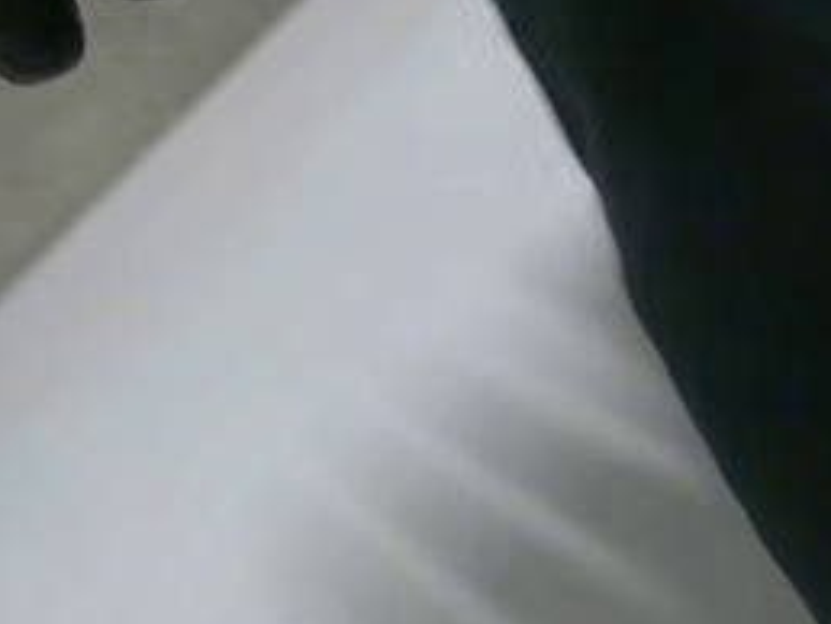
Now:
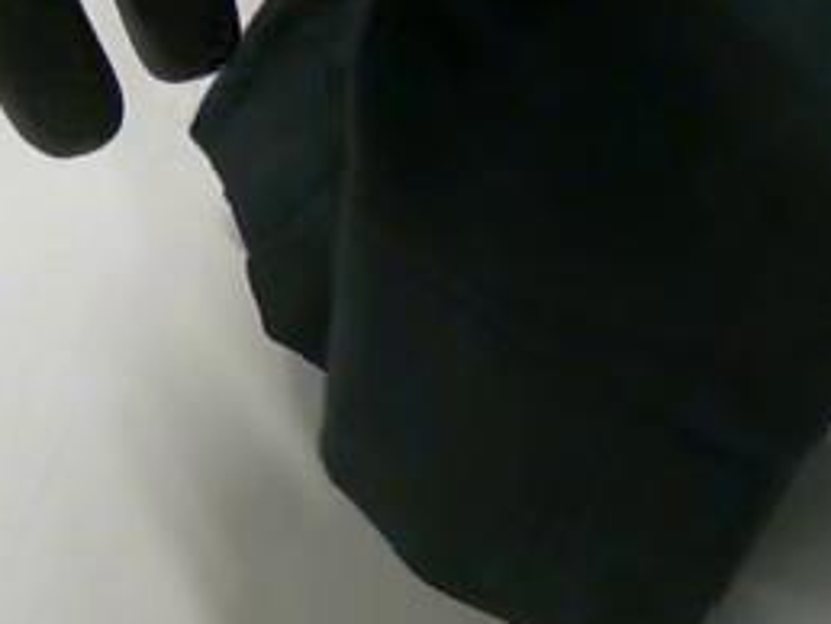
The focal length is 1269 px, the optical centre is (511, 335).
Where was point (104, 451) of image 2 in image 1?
out of view
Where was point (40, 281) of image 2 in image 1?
out of view
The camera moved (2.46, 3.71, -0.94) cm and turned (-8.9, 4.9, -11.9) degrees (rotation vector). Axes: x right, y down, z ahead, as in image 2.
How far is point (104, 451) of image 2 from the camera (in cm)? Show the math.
Same point in image 1: out of view, so can't triangulate
Estimated depth ≈ 24.3 cm
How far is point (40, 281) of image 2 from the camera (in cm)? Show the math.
Same point in image 1: out of view, so can't triangulate
Estimated depth ≈ 29.2 cm
